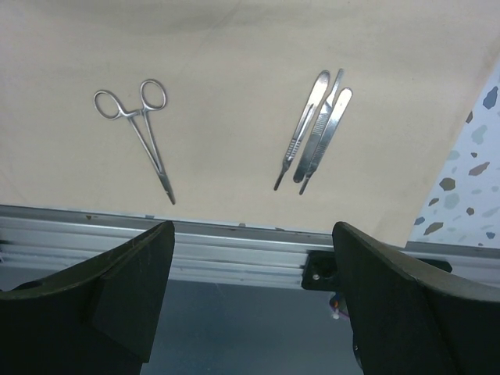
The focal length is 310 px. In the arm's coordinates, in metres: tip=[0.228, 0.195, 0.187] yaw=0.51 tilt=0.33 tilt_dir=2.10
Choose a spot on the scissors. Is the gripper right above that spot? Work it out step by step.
Scissors: at (148, 107)
Going straight down, the gripper lands at: (256, 116)
Offset right in the picture ≈ -0.103 m
Offset up in the picture ≈ 0.010 m
Picture right, in the arm's axes = (cos(yaw), sin(yaw)) = (cos(0.51), sin(0.51)) = (0.873, 0.488)
Picture up, in the arm's axes = (-sin(yaw), cos(yaw)) = (-0.488, 0.873)
Move = offset right × picture right + offset up × picture up = -0.103 × (0.873, 0.488) + 0.010 × (-0.488, 0.873) = (-0.095, -0.042) m
Target = tip + move = (0.228, 0.195) + (-0.095, -0.042) = (0.133, 0.153) m
Length of the move = √((-0.095)² + (-0.042)²) = 0.104 m
Lined up (within 0.02 m)? 0.104 ≥ 0.02, so no
